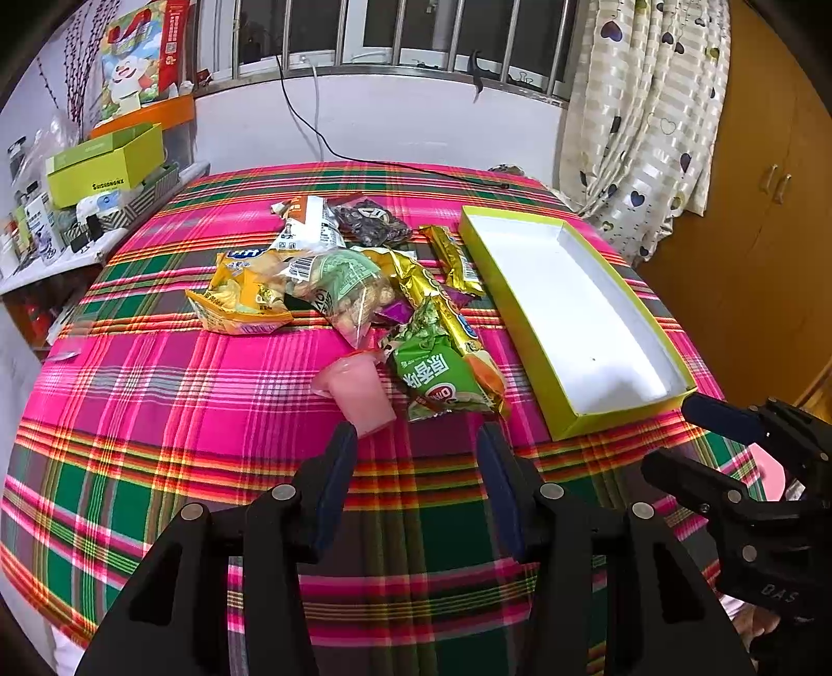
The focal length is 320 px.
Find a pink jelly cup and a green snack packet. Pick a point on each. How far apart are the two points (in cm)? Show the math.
Pink jelly cup: at (358, 390), depth ≈ 17.3 cm
Green snack packet: at (437, 380), depth ≈ 17.2 cm
Offset across the image ≈ 4.3 cm
Depth offset = 17.3 - 17.2 = 0.1 cm
Total distance = √(offset across the image² + depth offset²) = √(4.3² + 0.1²) = 4.3 cm
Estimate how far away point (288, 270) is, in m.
0.197
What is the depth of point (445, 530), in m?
0.152
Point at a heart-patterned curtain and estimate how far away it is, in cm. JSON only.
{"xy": [639, 134], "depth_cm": 54.8}
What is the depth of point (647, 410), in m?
0.186
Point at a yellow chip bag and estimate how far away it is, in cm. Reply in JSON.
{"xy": [239, 297], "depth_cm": 19.9}
